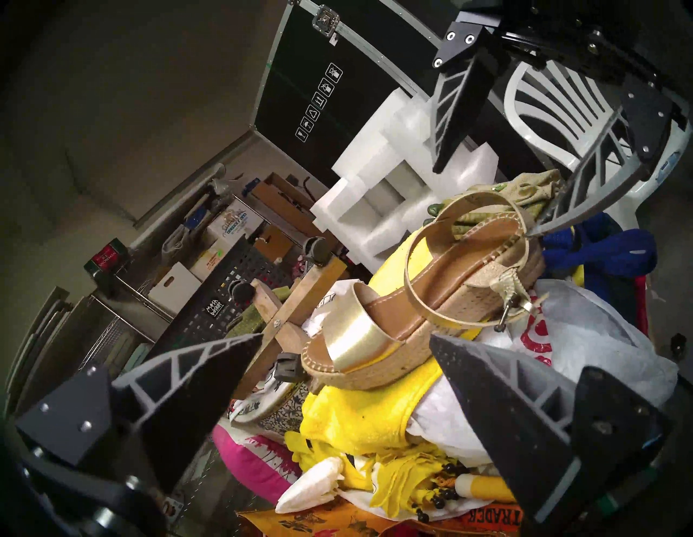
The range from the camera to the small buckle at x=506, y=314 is 16.7 centimeters.
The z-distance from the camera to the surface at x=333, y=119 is 124.8 centimeters.
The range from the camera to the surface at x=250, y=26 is 250.8 centimeters.
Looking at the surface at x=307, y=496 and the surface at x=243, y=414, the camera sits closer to the surface at x=307, y=496.
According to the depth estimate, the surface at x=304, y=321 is 49.1 centimeters from the camera.
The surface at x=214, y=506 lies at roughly 167.9 centimeters from the camera.
